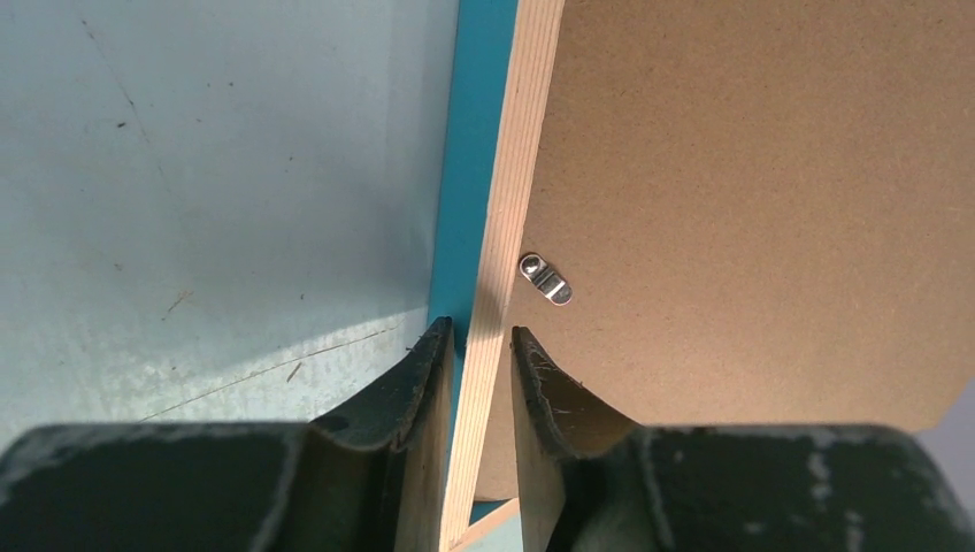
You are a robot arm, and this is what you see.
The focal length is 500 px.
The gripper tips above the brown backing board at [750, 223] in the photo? No.
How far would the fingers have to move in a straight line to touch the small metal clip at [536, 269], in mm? Around 29mm to the small metal clip at [536, 269].
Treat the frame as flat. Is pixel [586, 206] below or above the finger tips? In the frame, pixel [586, 206] is above the finger tips.
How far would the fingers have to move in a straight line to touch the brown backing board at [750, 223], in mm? Around 119mm to the brown backing board at [750, 223].
